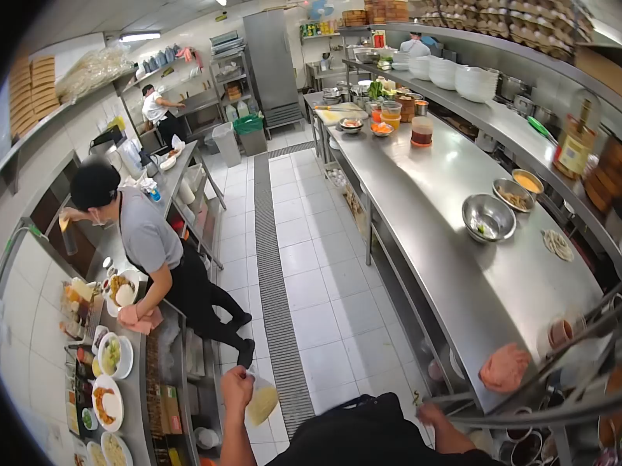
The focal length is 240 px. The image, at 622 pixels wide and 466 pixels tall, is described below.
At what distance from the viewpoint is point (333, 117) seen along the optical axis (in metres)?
1.67

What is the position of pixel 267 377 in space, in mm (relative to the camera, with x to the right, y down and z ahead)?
(-313, 951, 1359)

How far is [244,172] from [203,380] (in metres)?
2.66

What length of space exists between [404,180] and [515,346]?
35.33 inches

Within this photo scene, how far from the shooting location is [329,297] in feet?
5.62

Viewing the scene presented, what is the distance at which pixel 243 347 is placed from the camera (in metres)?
1.48

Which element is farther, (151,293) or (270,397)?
(151,293)

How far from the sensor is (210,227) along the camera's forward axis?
2.22 metres

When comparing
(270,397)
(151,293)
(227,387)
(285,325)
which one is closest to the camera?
(227,387)

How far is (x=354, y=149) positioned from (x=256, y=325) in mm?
1416

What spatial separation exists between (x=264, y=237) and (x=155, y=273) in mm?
1558

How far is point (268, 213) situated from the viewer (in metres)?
2.53

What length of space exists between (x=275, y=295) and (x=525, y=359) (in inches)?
67.35

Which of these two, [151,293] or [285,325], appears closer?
[151,293]

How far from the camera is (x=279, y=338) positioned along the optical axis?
158.1cm

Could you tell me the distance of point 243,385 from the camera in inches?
17.70

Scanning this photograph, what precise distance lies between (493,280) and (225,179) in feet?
10.71

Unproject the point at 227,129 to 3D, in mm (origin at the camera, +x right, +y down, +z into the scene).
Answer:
(-1255, -1507, 3112)

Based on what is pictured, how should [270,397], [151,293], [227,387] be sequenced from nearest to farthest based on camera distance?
[227,387]
[270,397]
[151,293]

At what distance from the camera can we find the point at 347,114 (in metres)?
1.80

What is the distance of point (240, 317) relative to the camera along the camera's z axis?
164.5 centimetres

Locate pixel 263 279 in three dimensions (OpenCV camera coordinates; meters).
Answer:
(-0.403, 0.385, 1.945)
